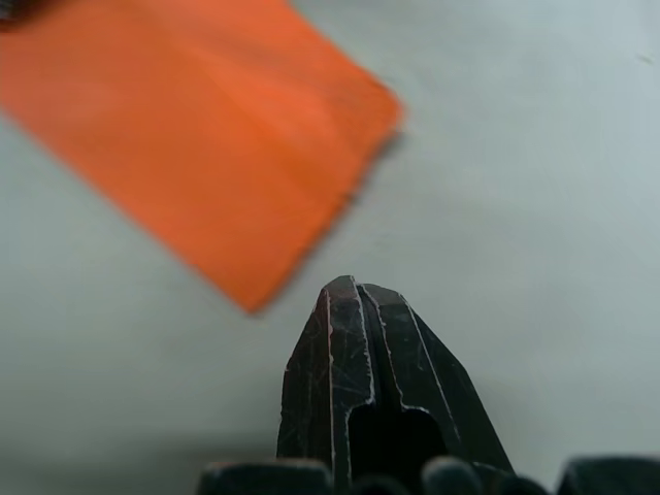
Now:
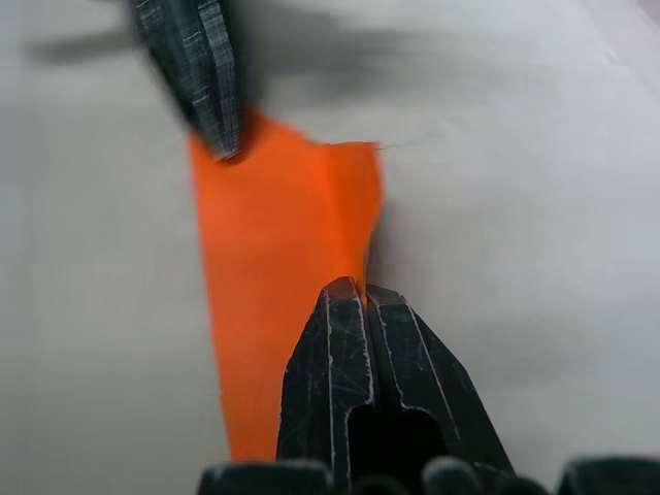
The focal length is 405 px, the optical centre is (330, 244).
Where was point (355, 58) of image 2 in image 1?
out of view
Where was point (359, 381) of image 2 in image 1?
on the gripper
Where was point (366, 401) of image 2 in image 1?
on the gripper
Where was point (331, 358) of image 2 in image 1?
on the gripper
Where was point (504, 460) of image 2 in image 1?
on the gripper
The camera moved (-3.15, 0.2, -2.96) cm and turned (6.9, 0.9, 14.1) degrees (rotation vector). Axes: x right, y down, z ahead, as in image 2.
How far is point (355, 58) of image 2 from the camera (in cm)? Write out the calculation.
Match in image 1: out of view, so can't triangulate
Estimated depth ≈ 15.4 cm
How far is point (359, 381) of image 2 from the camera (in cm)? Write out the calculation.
Match in image 1: it moves with the camera, so can't triangulate
Estimated depth ≈ 6.1 cm
